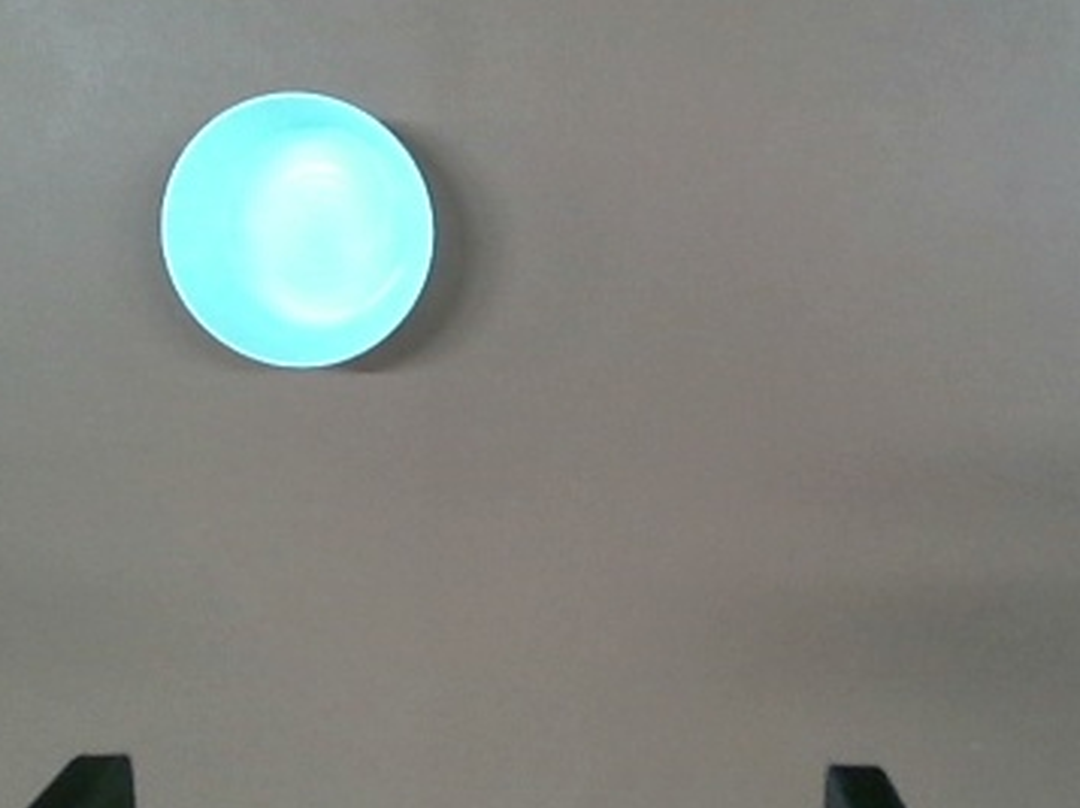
Operator: The blue bowl: how wide? I need it in millimeters. Tell me briefly.
Robot: It measures about 120mm.
